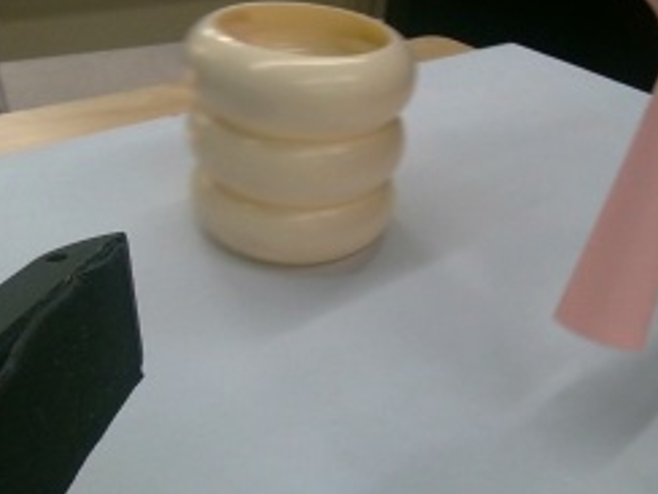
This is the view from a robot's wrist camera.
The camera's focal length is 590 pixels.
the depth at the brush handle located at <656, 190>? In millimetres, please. 184
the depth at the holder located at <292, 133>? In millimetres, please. 238
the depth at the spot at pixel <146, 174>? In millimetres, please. 342
